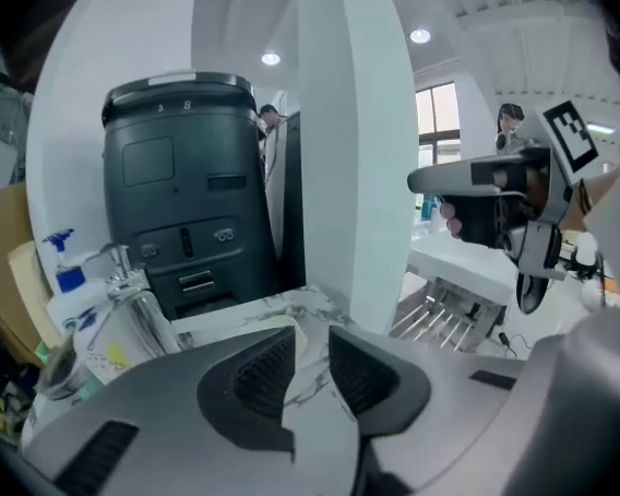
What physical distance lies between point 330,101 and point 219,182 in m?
0.37

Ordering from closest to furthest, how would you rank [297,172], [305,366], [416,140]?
1. [305,366]
2. [416,140]
3. [297,172]

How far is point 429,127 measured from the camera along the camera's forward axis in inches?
133.49

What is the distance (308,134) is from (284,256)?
0.59 m

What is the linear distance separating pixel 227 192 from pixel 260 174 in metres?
0.13

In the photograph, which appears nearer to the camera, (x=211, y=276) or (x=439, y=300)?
(x=211, y=276)

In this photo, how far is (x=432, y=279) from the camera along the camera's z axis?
1.284ft

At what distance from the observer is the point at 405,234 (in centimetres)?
38.1

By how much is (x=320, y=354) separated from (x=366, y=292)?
0.682 feet

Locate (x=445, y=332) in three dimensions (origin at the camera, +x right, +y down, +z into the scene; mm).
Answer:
(746, 473, 699)

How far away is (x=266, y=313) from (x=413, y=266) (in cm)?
43.0

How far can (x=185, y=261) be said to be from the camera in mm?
439

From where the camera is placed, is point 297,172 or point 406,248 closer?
point 406,248

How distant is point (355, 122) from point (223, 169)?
0.39 meters

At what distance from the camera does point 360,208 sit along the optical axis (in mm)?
285

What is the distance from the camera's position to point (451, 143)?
3.03 metres

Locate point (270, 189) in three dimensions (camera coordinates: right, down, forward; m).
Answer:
(-0.220, -0.322, 0.864)

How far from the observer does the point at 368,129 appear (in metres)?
0.24

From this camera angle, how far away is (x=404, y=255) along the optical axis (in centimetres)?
40.4

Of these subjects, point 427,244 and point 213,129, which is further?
point 427,244

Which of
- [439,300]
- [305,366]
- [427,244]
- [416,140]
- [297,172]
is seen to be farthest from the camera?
[439,300]

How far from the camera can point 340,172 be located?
11.88 inches

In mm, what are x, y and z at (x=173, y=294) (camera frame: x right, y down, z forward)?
(-445, 153, 438)
